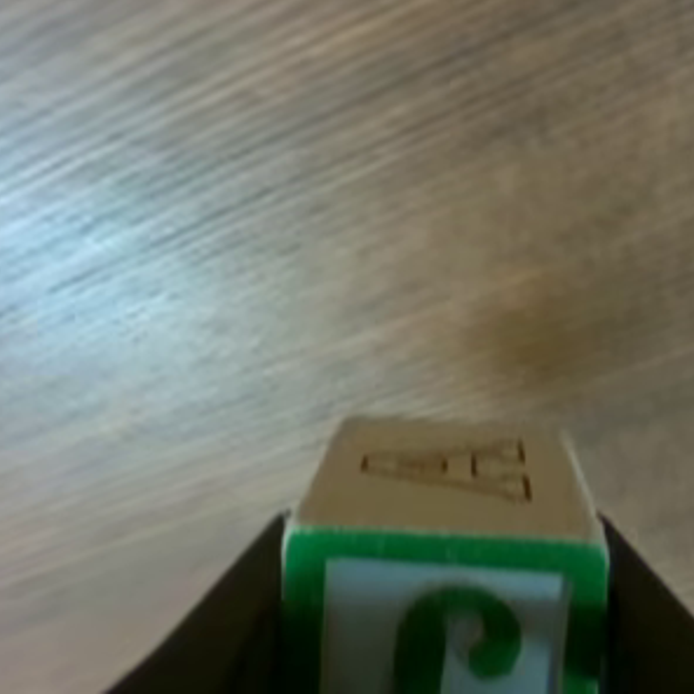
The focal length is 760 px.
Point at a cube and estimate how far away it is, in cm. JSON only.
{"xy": [441, 540], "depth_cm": 7.0}
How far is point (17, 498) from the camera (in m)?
0.136
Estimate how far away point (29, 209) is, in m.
0.122
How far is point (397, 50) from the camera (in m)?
0.110
